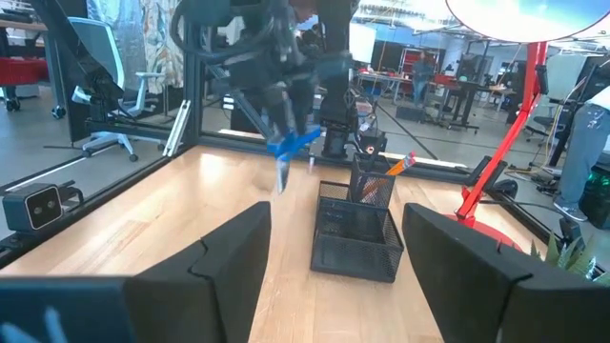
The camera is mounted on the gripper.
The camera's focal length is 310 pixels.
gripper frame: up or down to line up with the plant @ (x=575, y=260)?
down
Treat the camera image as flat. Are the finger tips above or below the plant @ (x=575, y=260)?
above
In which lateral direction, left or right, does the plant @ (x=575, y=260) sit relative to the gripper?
right
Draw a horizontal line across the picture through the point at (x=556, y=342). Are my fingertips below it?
no
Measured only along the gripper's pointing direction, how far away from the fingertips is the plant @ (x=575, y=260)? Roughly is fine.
0.13 metres
